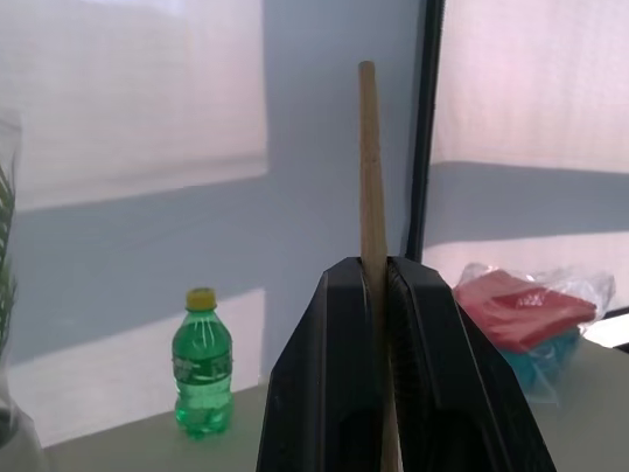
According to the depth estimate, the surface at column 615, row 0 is 99.1 centimetres from the camera.
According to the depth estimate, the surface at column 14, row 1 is 56.1 centimetres from the camera.
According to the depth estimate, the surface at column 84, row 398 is 67.8 centimetres from the camera.
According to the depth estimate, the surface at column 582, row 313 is 63.4 centimetres from the camera.
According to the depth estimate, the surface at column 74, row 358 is 65.8 centimetres from the camera.
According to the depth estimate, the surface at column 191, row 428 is 48.3 centimetres from the camera.
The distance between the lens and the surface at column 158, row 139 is 67.0 centimetres.
